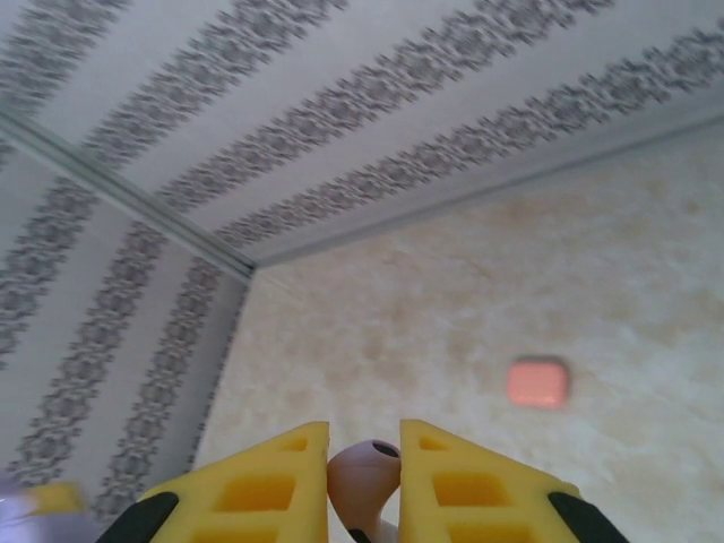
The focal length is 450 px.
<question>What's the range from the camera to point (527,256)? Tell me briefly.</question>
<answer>53.6cm, roughly.</answer>
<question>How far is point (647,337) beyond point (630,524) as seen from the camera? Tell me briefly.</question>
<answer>Close to 5.7cm.</answer>
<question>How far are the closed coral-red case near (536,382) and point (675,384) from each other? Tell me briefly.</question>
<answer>Looks like 11.5cm.</answer>
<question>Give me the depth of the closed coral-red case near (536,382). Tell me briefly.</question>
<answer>It's about 43.9cm away.</answer>
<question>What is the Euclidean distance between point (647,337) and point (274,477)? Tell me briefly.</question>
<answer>About 44.3cm apart.</answer>
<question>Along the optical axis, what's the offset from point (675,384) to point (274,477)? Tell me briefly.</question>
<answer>I'd say -31.1cm.</answer>
